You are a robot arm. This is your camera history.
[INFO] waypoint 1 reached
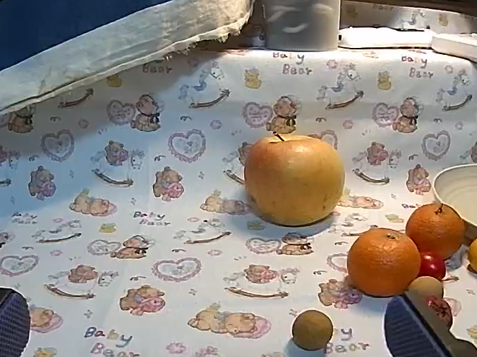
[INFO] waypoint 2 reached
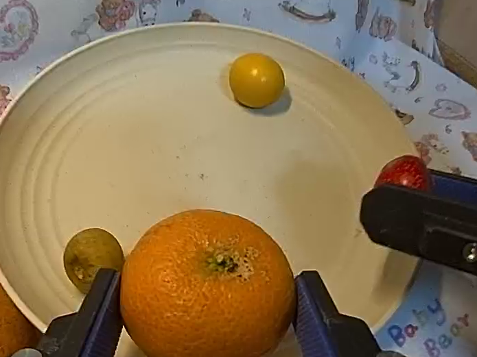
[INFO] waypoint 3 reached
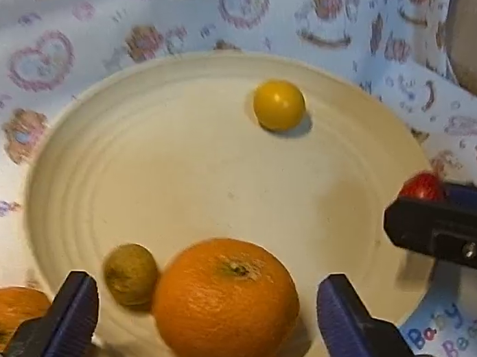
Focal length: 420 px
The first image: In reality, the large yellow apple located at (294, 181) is 8.6 centimetres wide.
